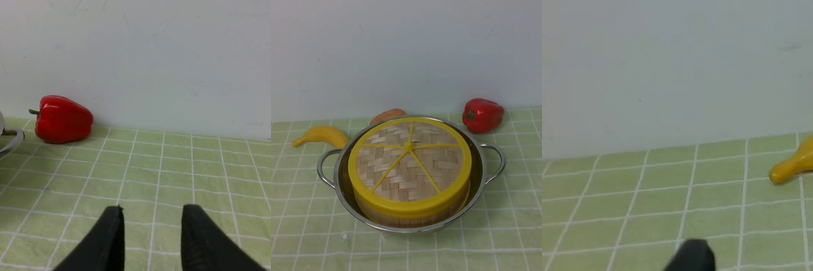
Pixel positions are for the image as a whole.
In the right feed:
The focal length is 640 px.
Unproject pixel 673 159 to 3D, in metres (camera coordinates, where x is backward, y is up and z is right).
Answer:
(-0.589, -0.022, -0.004)

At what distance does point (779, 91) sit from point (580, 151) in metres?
0.199

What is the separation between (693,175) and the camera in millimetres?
559

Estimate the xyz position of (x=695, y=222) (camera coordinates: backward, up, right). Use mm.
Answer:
(-492, -67, 14)

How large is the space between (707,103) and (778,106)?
0.217 feet

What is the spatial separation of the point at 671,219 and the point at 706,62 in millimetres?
150

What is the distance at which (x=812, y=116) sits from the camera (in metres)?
0.584

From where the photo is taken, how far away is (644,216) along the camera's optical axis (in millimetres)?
515

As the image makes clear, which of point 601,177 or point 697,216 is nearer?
point 697,216

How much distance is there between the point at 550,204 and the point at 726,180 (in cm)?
15.0

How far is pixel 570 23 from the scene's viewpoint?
1.856ft

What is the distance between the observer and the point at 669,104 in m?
0.594

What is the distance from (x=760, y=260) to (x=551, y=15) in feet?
0.916

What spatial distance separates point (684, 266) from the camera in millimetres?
102

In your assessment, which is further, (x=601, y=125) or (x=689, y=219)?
(x=601, y=125)

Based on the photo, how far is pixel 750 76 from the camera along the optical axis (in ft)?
1.875

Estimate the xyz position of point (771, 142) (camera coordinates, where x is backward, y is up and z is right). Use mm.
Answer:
(-584, -7, 86)

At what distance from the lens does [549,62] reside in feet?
1.922

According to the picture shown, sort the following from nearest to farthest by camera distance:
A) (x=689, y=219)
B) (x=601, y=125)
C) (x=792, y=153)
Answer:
(x=689, y=219) → (x=792, y=153) → (x=601, y=125)

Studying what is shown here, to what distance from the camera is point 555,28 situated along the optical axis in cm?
56.9

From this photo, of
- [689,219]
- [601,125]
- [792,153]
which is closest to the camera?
[689,219]

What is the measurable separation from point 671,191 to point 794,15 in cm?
18.3
